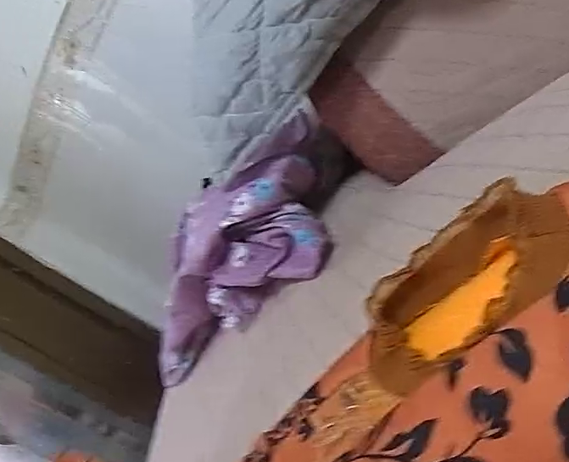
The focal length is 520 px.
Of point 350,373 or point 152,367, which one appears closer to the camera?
point 350,373

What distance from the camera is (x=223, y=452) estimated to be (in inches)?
19.03

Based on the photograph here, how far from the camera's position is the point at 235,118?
541 mm

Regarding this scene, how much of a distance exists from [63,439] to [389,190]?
0.91m

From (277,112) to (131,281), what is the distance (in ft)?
2.97

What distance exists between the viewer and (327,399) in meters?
0.35

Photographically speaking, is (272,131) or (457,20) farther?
(272,131)

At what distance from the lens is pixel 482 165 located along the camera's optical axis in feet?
1.31

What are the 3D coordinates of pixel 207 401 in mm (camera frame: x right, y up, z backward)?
(-101, -201, -617)

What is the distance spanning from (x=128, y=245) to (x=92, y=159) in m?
0.25

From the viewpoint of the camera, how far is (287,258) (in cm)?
55.4

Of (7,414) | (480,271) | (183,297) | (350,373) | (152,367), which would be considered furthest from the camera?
(152,367)

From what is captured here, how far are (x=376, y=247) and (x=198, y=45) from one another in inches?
13.49

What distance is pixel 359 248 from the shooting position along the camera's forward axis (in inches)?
19.87

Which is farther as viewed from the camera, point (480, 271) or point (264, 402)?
point (264, 402)

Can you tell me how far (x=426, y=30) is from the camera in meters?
0.45

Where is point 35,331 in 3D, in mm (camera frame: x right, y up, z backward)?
(-609, -184, -1137)

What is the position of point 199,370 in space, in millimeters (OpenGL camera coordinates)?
(-126, -189, -722)

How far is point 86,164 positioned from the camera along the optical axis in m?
1.12

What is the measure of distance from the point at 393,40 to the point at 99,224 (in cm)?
94.3

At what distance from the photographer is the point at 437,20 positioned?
0.44 m

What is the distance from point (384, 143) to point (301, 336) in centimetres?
21.7

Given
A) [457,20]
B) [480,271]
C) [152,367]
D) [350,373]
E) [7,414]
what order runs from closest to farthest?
[480,271] < [350,373] < [457,20] < [7,414] < [152,367]
